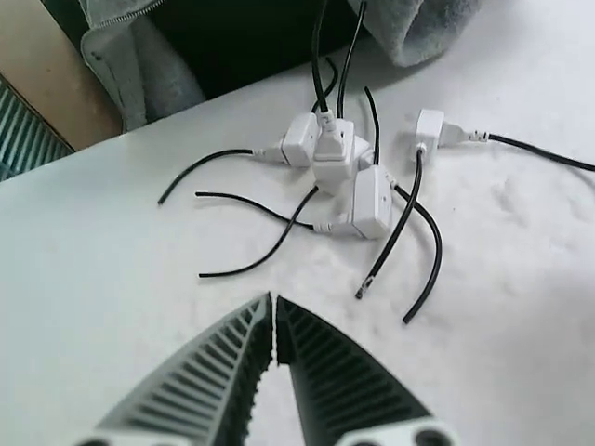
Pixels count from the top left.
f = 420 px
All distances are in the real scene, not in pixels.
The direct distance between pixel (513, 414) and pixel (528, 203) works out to 0.139 meters.
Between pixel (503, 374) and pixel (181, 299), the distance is 0.214 meters.
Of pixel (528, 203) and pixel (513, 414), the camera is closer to pixel (513, 414).
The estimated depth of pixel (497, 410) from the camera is 0.226 meters.
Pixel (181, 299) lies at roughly 0.311 meters from the camera.
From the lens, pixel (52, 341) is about 0.320 meters away.
